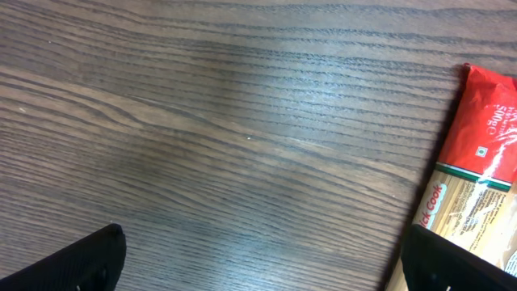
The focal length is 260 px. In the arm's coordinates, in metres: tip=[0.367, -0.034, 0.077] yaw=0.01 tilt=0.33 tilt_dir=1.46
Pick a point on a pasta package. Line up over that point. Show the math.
Pasta package: at (467, 208)
Spot straight below the gripper: (253, 179)
Offset right in the image: about 0.137 m
Offset up in the image: about -0.014 m
Image right, in the arm's axes = (cos(yaw), sin(yaw)) = (cos(0.01), sin(0.01)) = (1.000, 0.010)
Image up, in the arm's axes = (-sin(yaw), cos(yaw)) = (-0.010, 1.000)
Move = offset right * image right + offset up * image up = 0.137 * (1.000, 0.010) + (-0.014) * (-0.010, 1.000) = (0.137, -0.013) m
Target = tip + move = (0.367, -0.034) + (0.137, -0.013) = (0.504, -0.047) m
Length of the move = sqrt(0.137^2 + (-0.013)^2) = 0.138 m
Lined up to begin with (within 0.02 m)? 0.138 >= 0.02, so no
